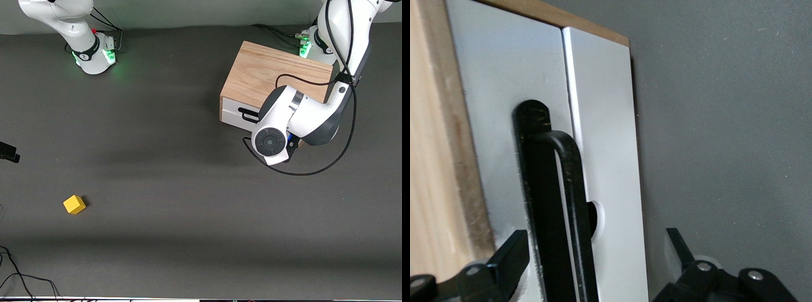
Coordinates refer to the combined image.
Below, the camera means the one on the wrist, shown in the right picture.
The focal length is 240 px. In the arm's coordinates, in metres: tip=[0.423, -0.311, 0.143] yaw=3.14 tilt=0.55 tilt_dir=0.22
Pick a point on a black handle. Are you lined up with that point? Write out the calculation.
Black handle: at (567, 201)
Spot straight below the gripper: (597, 245)
Gap right in the image ≈ -0.013 m
Gap up in the image ≈ 0.034 m
Image right, in the arm's axes = (cos(yaw), sin(yaw)) = (cos(3.14), sin(3.14)) = (-1.000, 0.002)
Image up, in the arm's axes = (-sin(yaw), cos(yaw)) = (-0.002, -1.000)
Move = gap right * image right + gap up * image up = -0.013 * (-1.000, 0.002) + 0.034 * (-0.002, -1.000) = (0.013, -0.034) m
New position = tip + move = (0.423, -0.311) + (0.013, -0.034) = (0.436, -0.345) m
Distance to move = sqrt(0.013^2 + (-0.034)^2) = 0.036 m
Lined up (within 0.02 m)? 0.036 >= 0.02, so no
